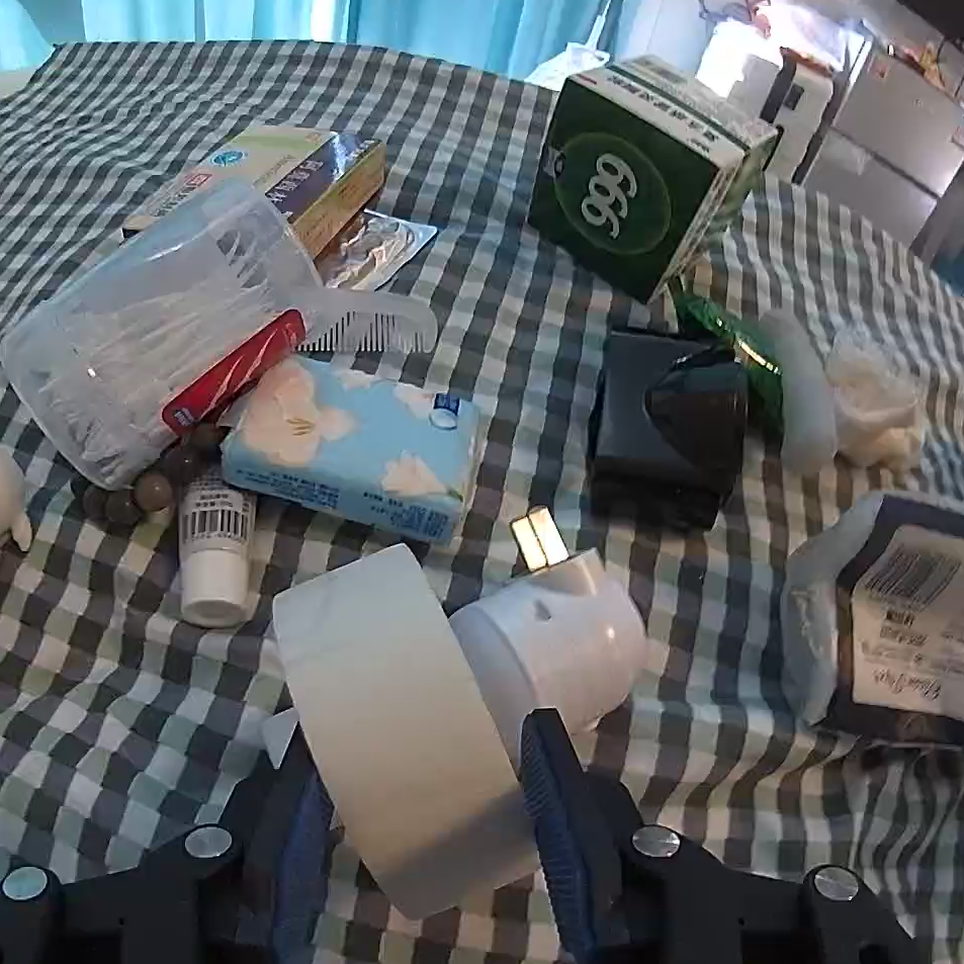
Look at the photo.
Operator: Which vertical direction in the image is the white tape roll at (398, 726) from the white bottle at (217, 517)? Answer up or down.
Robot: Down
Operator: Tell me the move, in the camera's own directions (left/right, up/down, forward/back), that brings the checked cloth at (60, 726) to where the white bottle at (217, 517) is.
Robot: Right by 4.1 cm / up by 6.0 cm / forward by 2.9 cm
Operator: When the white bottle is moved to the green carton at (650, 161), does it go right or left in the photo?
Robot: Right
